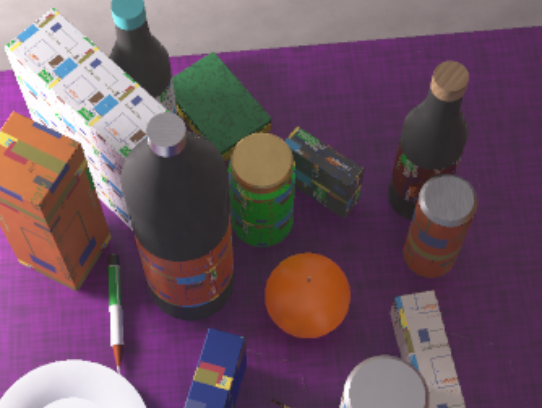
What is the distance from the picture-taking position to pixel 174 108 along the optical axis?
1127 mm

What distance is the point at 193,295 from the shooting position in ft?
3.383

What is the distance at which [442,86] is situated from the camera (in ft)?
3.094

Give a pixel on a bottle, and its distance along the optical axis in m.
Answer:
[430,138], 1.004 m

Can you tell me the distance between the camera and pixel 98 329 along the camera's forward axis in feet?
3.579

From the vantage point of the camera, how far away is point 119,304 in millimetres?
1091

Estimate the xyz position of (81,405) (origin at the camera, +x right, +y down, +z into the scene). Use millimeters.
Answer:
(-184, 196, 1053)

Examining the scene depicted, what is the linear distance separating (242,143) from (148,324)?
0.695 ft

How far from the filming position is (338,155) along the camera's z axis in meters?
1.090

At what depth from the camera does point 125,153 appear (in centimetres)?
96.5

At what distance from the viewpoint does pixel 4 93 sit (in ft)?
3.965

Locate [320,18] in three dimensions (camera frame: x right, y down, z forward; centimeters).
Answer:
(6.9, -26.1, 157.1)
